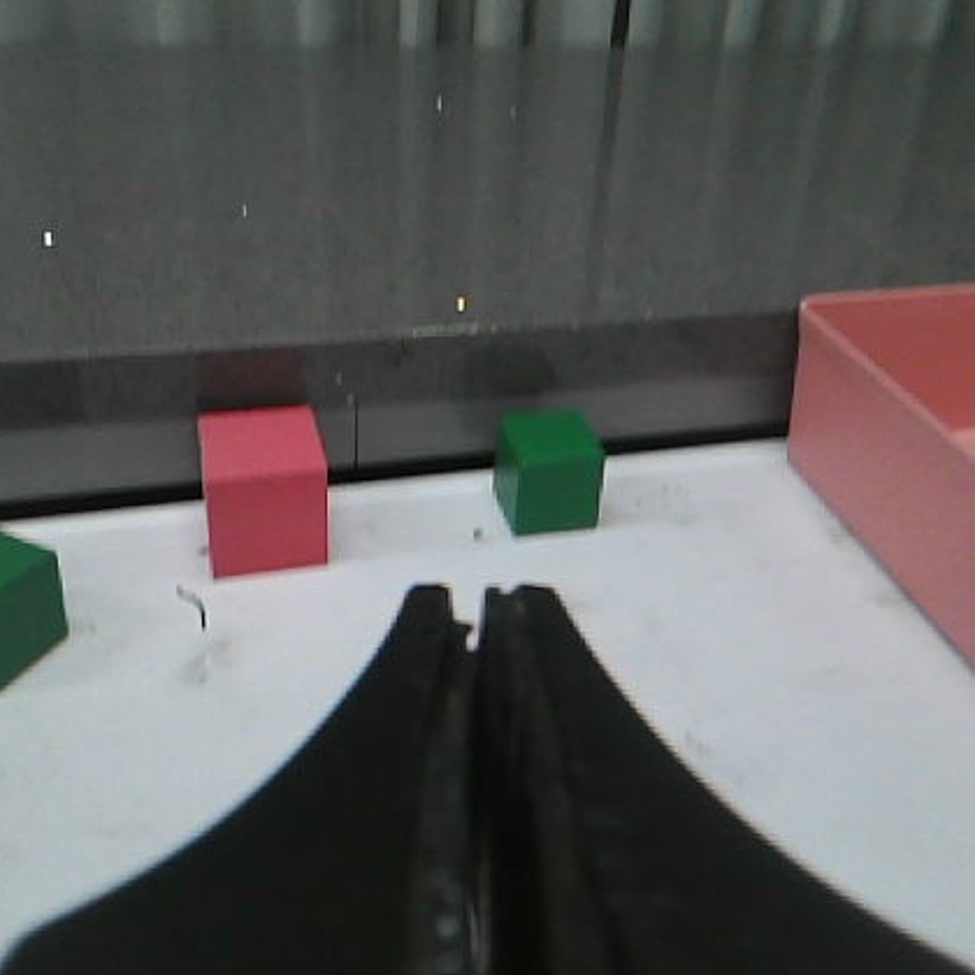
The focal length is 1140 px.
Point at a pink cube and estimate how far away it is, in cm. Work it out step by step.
Position in the image: (263, 453)
Endpoints: (258, 409), (273, 566)
Span in pixels = √((273 - 258)² + (566 - 409)²) = 158 px
Actual span ≈ 8.2 cm
Distance = focal length · actual span / span in pixels = 1140 · 8.2 / 158 = 59.2 cm
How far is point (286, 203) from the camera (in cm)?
77.0
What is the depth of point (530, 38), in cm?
122.4
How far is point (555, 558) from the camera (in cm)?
60.9
